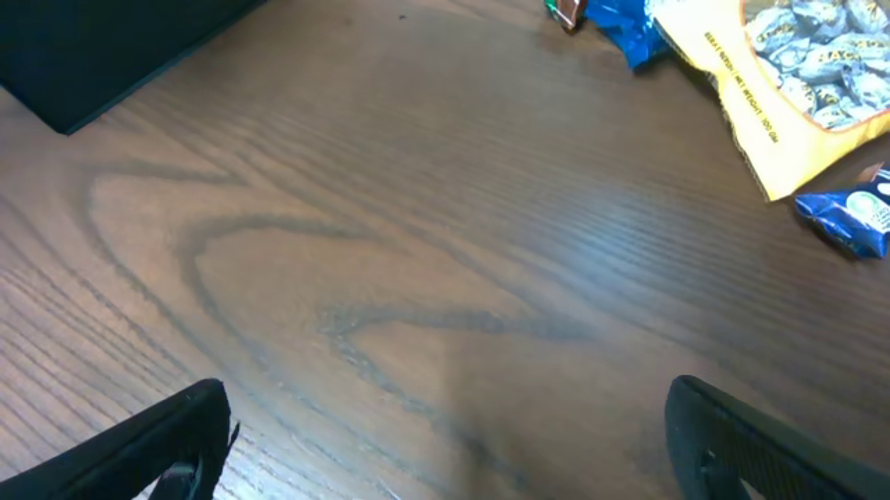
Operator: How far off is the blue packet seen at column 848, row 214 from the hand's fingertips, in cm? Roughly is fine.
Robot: 19
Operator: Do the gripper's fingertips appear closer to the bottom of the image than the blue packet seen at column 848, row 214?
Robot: yes
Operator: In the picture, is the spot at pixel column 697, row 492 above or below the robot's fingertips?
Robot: below
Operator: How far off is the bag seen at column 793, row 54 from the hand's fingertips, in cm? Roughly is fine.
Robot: 23
